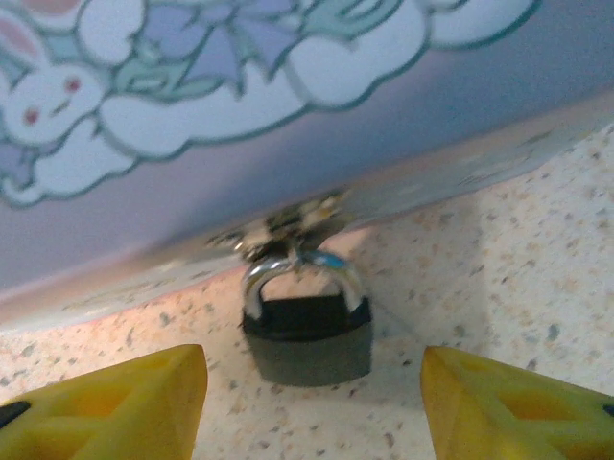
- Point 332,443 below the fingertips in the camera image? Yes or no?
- yes
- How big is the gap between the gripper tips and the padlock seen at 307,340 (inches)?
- 0.4 in
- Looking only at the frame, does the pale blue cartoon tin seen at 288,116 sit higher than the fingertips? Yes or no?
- yes
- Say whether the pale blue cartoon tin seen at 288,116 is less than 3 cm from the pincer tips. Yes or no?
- no
